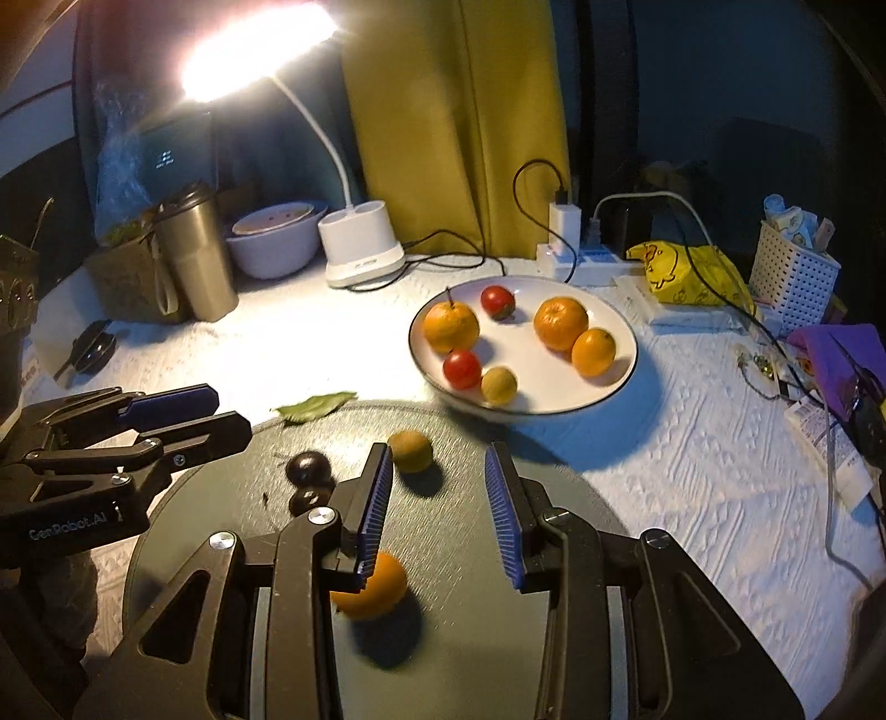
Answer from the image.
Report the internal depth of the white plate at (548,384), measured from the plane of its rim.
About 2.4 cm

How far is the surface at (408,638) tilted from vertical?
About 89 deg

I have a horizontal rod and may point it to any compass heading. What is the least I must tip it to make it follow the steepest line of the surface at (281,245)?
About 65 deg

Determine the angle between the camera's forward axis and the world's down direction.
About 51 deg

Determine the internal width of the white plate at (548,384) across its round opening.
About 17.0 cm

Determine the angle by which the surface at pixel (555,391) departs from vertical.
About 90 deg

